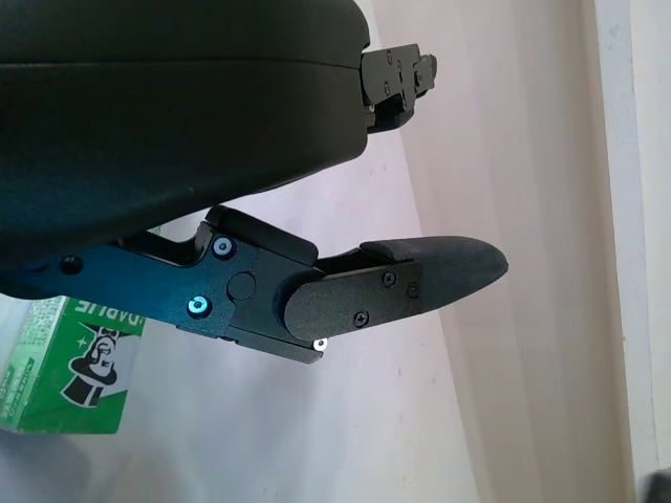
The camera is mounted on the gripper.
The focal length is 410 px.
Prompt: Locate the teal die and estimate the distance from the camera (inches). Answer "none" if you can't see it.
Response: none

Prompt: I'm checking: point (39,335) further than 4 inches from the camera? Yes or no?
Response: yes

Prompt: how about point (33,399), is it farther than 11 inches from the camera
Yes or no?
Response: no

Prompt: Any pack in view? Yes or no?
Response: yes

